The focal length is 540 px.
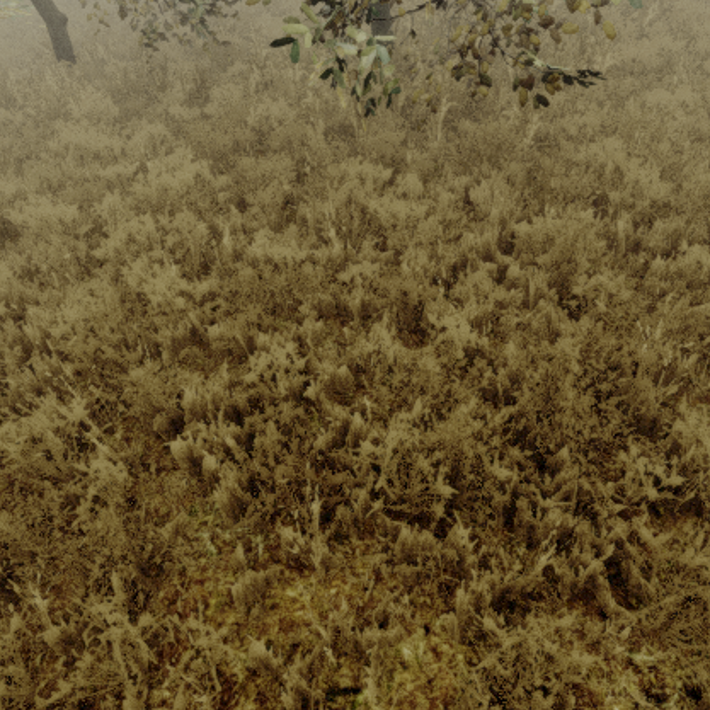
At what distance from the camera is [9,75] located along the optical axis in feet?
30.6

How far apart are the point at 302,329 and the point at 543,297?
2.01 meters

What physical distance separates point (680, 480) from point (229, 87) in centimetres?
741

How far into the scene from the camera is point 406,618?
2.96 m

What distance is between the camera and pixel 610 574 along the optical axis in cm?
311

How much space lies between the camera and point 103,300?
436 centimetres

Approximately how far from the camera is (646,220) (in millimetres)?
5219

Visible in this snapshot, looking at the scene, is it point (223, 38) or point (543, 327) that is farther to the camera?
point (223, 38)

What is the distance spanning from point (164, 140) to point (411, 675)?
775cm

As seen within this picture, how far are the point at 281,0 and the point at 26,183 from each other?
9.09m

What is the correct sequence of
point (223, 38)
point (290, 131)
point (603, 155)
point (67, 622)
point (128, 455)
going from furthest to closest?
1. point (223, 38)
2. point (290, 131)
3. point (603, 155)
4. point (128, 455)
5. point (67, 622)

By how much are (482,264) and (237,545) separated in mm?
3059

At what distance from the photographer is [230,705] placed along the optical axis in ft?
9.00

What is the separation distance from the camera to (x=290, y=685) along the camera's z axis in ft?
8.32

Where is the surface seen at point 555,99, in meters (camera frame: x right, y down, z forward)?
(2.45, -3.15, 6.66)

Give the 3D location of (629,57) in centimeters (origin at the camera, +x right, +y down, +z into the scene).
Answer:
(395, -434, 788)

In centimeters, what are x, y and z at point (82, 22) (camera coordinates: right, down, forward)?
(-723, -880, 1357)

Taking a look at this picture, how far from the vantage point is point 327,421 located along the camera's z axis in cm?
384

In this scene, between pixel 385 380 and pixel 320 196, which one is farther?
pixel 320 196

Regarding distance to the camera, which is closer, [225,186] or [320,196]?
[320,196]

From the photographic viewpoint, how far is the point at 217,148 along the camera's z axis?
6606mm

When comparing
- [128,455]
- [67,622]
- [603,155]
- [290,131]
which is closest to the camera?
[67,622]

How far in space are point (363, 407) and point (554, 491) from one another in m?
1.30
